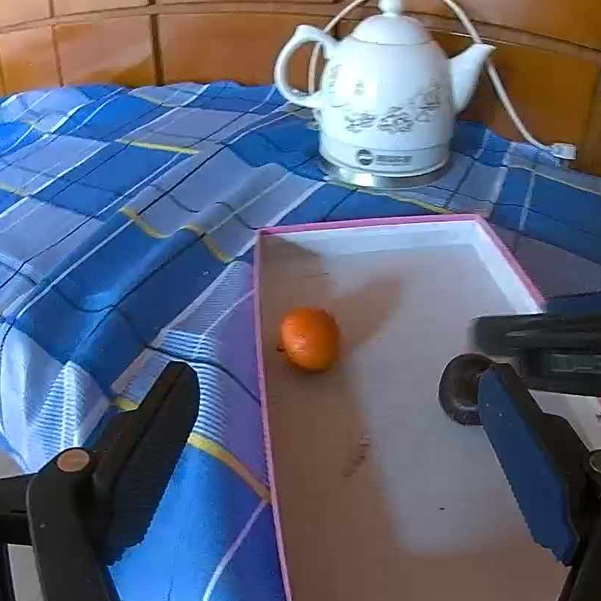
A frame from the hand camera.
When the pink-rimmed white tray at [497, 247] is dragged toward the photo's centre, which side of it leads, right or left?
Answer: left
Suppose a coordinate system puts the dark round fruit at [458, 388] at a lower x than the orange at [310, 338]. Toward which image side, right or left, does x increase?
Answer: left
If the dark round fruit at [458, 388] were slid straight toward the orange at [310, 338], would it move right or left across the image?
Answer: left
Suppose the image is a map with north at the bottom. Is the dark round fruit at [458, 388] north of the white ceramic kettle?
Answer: yes
